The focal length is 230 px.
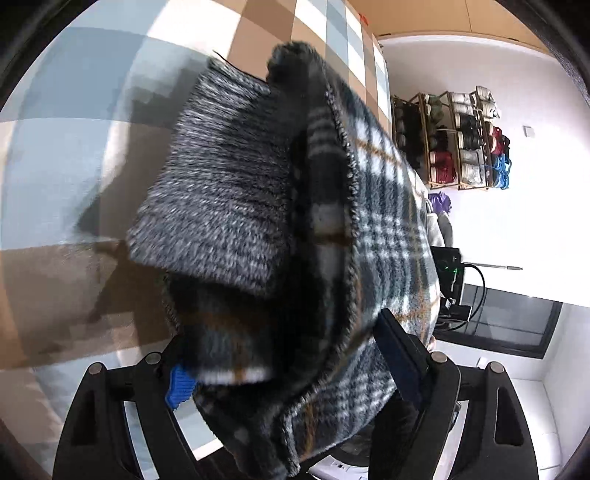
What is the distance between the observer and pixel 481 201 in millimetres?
1131

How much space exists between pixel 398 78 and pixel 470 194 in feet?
3.471

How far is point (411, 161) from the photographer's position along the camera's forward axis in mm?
1275

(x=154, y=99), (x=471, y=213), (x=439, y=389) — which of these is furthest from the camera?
(x=471, y=213)

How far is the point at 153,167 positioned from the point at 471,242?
67.69 inches

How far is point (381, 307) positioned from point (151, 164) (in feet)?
0.554

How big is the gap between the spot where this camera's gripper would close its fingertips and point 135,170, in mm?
140

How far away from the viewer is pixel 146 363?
67 mm

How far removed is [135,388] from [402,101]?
1.751 m

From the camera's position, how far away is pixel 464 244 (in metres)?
1.269

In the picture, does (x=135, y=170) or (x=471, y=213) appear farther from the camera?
(x=471, y=213)

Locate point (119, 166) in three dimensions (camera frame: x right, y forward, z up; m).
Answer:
(-0.114, 0.107, 0.056)

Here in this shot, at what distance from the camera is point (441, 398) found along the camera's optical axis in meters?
0.050

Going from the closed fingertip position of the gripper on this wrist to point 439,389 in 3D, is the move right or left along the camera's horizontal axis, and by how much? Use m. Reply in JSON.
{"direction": "right", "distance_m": 0.049}

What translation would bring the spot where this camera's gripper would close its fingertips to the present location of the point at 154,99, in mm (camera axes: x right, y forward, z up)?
(-101, -18, 145)

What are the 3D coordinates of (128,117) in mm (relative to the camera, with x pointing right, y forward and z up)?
(-113, 103, 91)

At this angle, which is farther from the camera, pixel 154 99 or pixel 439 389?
pixel 154 99

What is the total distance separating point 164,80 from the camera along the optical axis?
0.367 ft

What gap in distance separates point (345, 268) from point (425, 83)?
6.326ft

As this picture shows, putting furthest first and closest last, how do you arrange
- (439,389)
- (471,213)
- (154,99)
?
(471,213)
(154,99)
(439,389)

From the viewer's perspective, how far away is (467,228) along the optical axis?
1.232 metres

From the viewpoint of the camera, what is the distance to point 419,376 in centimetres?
6.7

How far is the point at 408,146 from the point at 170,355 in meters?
1.602

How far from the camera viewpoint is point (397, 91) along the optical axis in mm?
1311

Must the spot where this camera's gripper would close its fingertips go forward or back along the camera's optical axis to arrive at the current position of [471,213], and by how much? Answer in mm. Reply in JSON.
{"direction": "forward", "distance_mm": 1062}

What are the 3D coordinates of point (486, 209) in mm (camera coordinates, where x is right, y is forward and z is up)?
(1297, 1117, 292)
